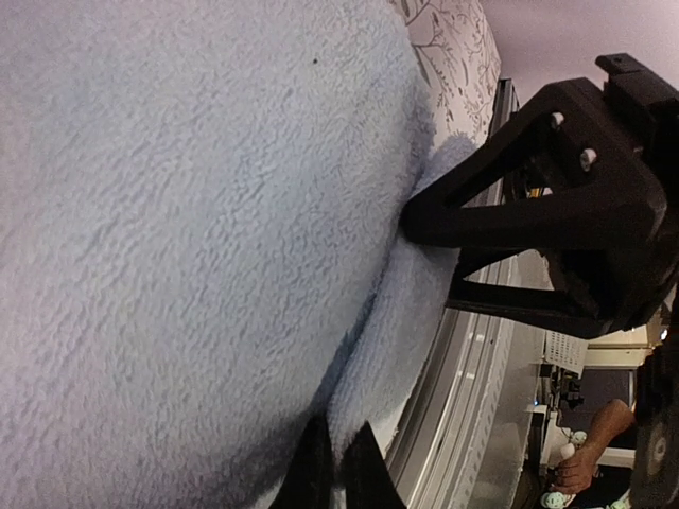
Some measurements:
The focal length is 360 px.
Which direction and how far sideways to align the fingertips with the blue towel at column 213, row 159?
Left 2.3 cm.
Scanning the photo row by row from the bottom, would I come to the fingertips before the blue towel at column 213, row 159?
Yes.
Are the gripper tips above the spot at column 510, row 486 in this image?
Yes.
